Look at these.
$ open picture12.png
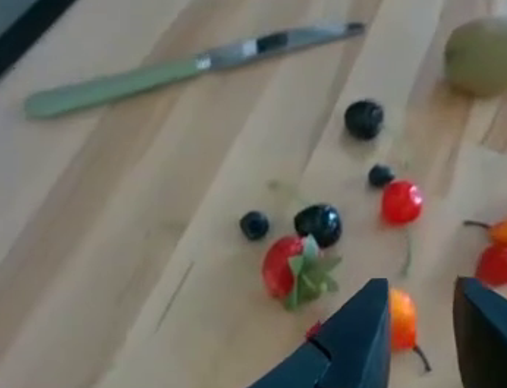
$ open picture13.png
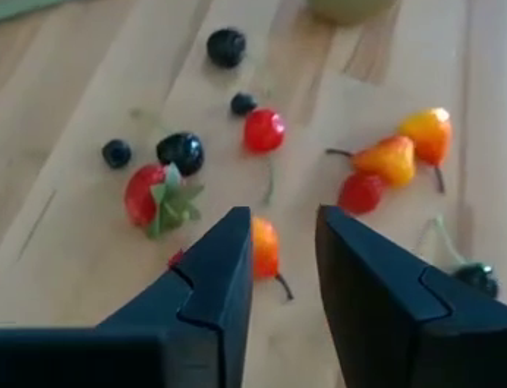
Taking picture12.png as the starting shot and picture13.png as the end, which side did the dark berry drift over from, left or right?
Right
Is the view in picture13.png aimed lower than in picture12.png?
Yes
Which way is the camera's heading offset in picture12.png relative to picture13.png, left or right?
Left
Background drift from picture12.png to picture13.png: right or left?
Left
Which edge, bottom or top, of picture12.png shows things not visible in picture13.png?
Top
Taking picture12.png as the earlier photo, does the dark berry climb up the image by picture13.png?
Yes
